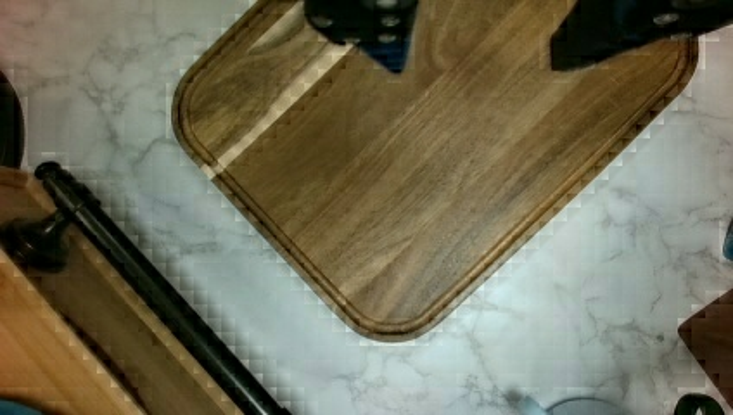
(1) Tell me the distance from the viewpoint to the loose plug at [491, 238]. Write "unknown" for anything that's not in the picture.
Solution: unknown
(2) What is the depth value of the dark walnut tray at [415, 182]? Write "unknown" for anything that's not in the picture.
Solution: Approx. 452 millimetres.
